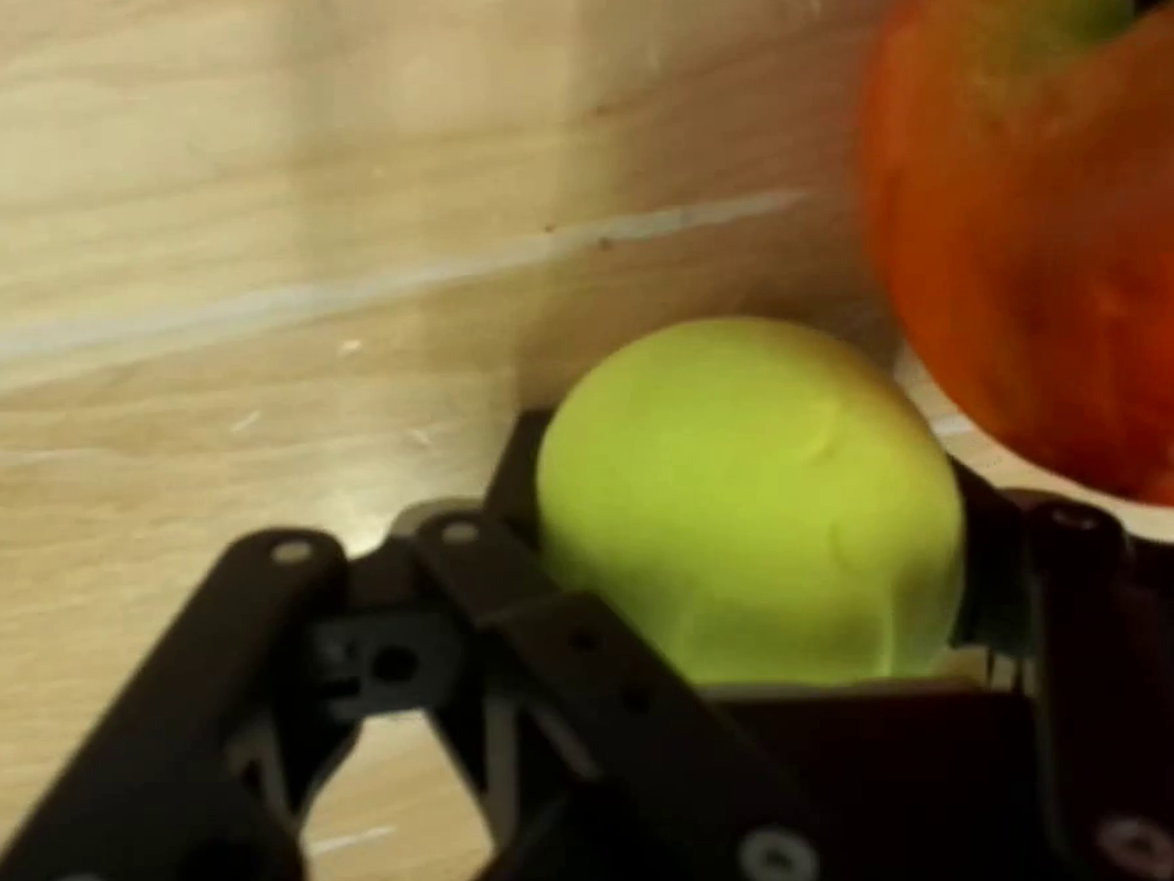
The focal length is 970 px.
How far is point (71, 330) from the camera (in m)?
0.14
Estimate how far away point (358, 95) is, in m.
0.13
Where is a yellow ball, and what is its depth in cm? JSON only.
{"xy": [752, 497], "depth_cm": 12.0}
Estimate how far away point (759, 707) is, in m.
0.09
